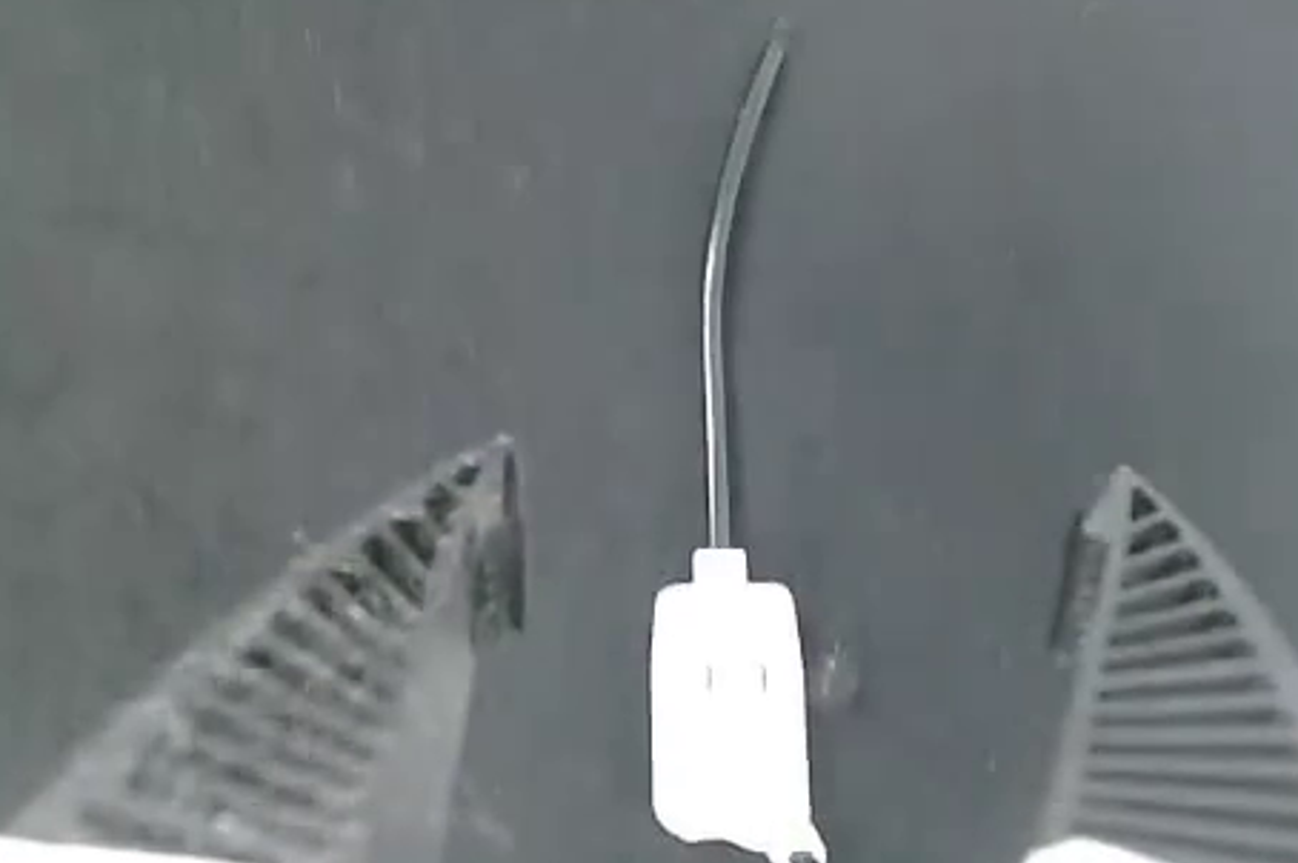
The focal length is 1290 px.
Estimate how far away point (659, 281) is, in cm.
31.3
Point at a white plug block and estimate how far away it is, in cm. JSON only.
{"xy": [730, 758], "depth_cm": 27.2}
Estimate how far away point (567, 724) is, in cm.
28.2
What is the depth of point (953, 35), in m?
0.35
